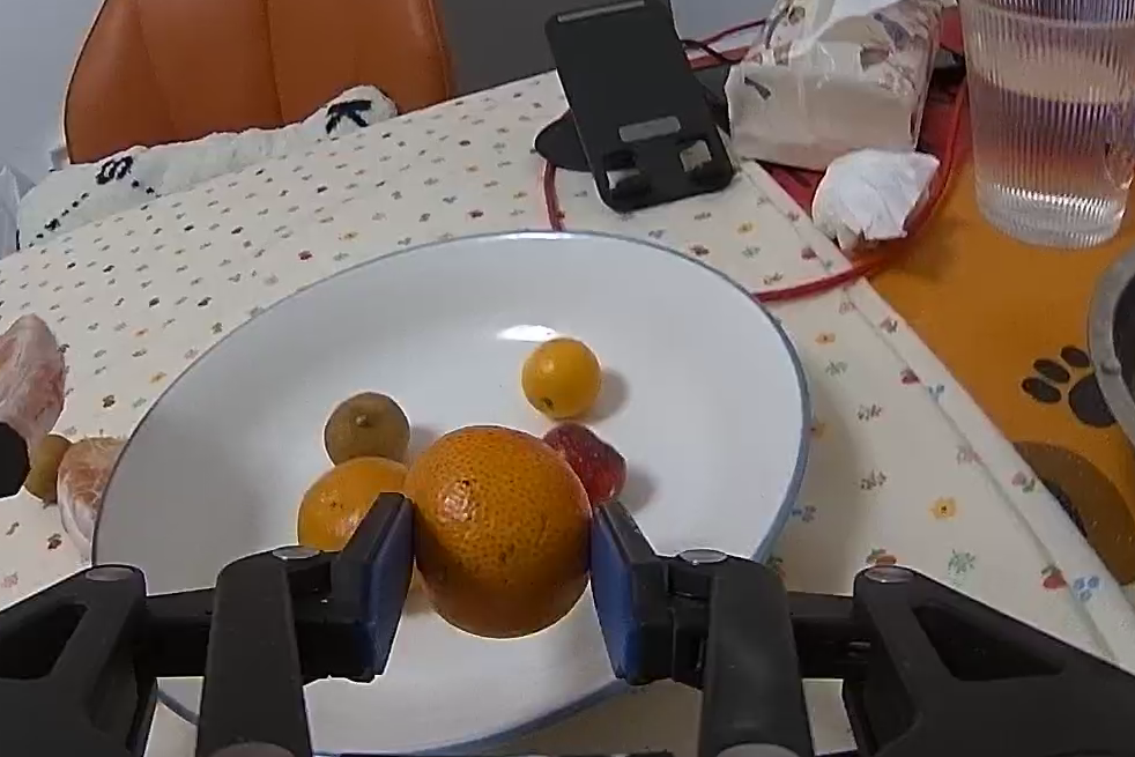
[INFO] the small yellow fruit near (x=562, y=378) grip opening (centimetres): 2.5
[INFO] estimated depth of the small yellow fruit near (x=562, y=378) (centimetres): 26.6
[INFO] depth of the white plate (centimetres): 24.7
